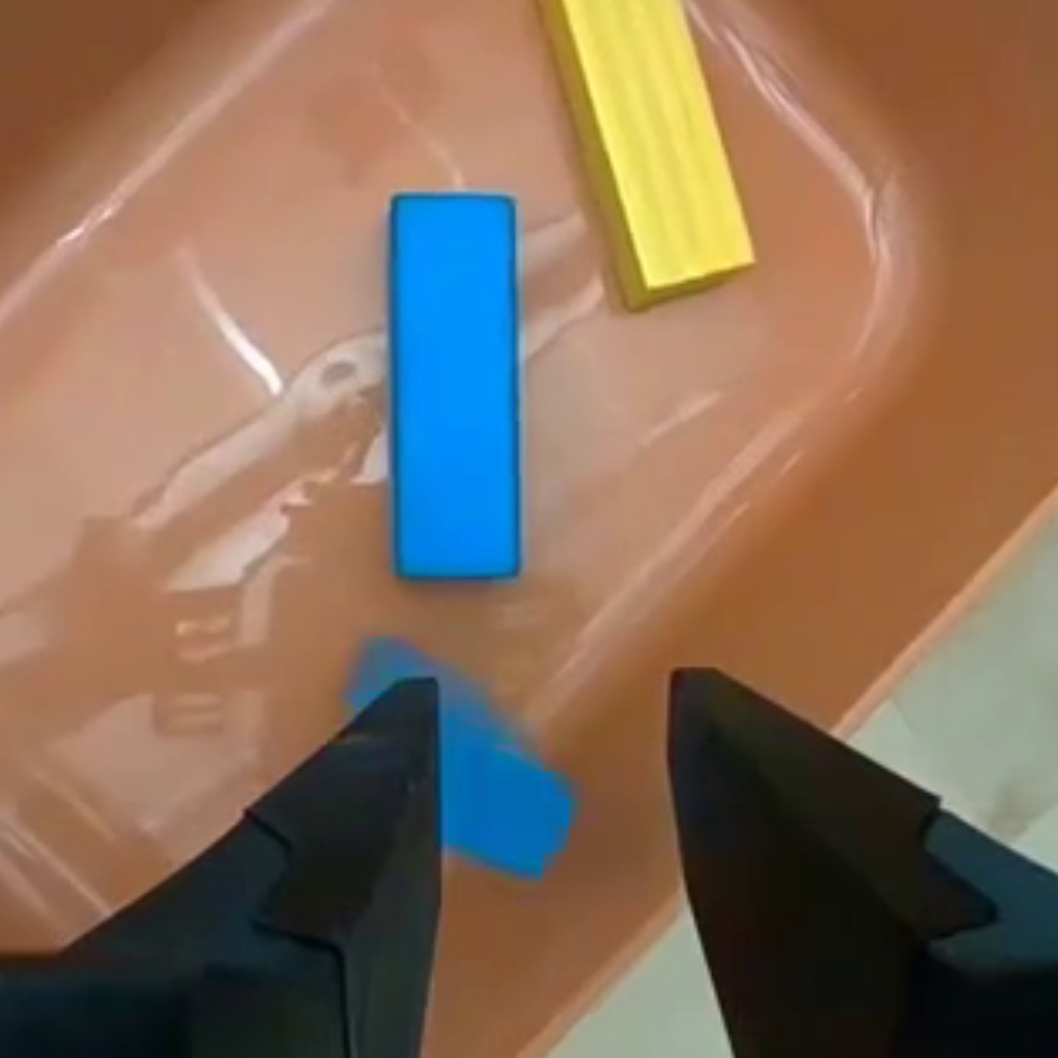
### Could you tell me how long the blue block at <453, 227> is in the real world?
0.075 m.

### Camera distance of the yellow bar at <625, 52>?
0.217 m.

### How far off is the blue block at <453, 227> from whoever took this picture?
0.212 m.

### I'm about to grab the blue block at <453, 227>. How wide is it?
0.024 m.

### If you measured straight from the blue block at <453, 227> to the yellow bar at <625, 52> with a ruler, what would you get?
0.051 m.

